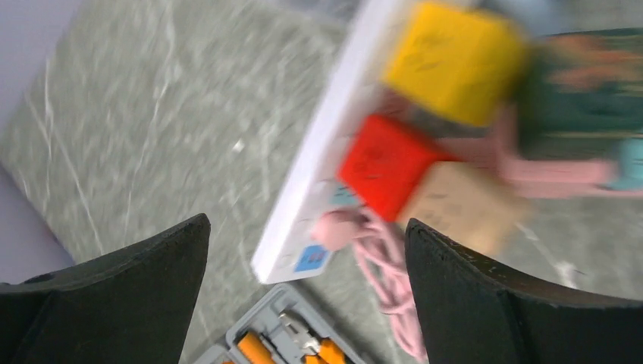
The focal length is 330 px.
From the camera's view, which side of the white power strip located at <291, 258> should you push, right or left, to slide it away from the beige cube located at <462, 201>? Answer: Right
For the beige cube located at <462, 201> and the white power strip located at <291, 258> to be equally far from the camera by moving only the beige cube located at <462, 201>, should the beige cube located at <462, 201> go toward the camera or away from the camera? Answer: Away from the camera
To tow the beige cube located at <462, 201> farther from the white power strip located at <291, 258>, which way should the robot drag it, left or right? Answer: Right
